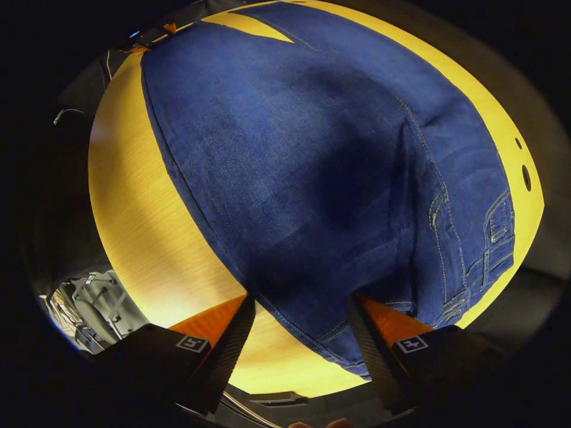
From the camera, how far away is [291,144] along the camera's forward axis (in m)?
0.129

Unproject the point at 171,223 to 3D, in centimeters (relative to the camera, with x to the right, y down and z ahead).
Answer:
(-9.4, 0.8, 13.7)

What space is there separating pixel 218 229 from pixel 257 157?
6.6 centimetres

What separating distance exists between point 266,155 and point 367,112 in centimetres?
9.4

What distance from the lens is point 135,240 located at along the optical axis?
0.452 feet

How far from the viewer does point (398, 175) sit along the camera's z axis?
12.8 centimetres

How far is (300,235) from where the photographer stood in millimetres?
131

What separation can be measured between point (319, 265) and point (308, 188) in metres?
0.063

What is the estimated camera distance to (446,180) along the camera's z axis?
0.122 metres

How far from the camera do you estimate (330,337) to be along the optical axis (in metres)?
0.131

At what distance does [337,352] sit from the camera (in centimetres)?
13.0

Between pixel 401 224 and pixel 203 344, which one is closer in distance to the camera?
pixel 203 344

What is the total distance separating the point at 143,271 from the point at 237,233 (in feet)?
0.370

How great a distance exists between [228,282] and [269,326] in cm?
5.9

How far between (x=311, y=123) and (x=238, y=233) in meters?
0.108

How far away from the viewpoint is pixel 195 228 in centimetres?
13.6

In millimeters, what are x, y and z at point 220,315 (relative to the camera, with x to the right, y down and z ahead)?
(-42, 73, 100)

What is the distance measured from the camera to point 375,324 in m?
0.083

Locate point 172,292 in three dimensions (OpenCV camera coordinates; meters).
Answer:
(-0.105, 0.080, 0.139)

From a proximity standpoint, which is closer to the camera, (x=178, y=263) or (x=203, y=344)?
(x=203, y=344)
